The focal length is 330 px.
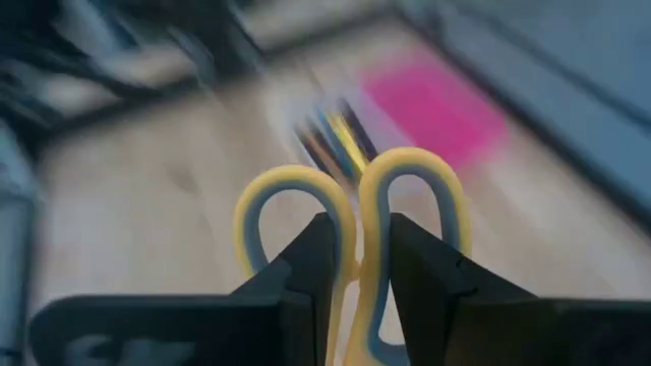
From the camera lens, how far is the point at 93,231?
45.8 cm

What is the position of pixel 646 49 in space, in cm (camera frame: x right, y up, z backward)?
(161.8, 66.2, -163.4)

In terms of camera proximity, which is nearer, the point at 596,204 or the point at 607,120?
the point at 596,204

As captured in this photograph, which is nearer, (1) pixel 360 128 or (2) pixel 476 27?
(1) pixel 360 128

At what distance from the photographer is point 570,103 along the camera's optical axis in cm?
154.1

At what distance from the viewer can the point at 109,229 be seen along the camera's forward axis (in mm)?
457

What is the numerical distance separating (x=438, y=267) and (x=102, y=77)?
63.9 centimetres

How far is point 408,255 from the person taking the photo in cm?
8.1

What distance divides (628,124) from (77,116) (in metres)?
1.976

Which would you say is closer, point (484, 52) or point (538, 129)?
point (538, 129)

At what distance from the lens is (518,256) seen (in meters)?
0.381

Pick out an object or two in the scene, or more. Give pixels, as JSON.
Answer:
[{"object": "scissors", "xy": [351, 220]}]

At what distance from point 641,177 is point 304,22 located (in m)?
0.610

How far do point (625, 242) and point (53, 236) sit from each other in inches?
29.01

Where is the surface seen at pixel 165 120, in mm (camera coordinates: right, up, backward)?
(-277, 107, -574)

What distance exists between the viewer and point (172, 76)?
0.607 m

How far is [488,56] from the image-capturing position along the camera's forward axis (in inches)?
70.87

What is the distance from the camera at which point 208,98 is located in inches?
23.50
